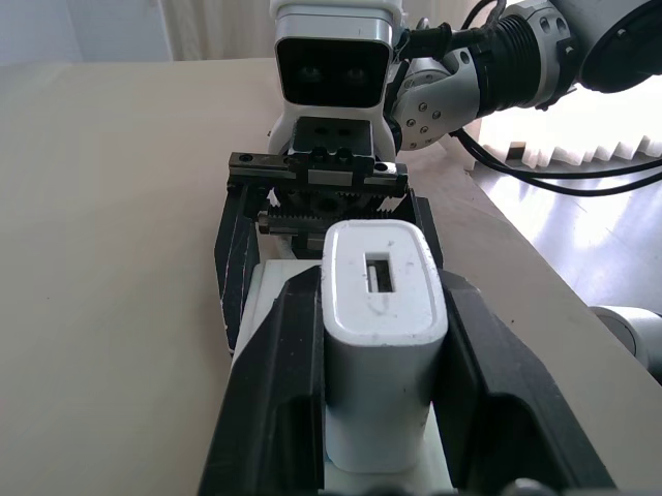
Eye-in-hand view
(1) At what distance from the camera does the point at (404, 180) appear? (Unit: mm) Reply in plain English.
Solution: Seen from the camera, the point at (404, 180) lies at a depth of 171 mm.
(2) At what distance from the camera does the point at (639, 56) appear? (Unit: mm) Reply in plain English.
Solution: Seen from the camera, the point at (639, 56) lies at a depth of 218 mm.
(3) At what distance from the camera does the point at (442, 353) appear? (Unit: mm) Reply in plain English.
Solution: Seen from the camera, the point at (442, 353) lies at a depth of 73 mm.
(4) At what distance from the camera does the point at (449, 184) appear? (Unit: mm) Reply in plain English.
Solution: Seen from the camera, the point at (449, 184) lies at a depth of 295 mm.
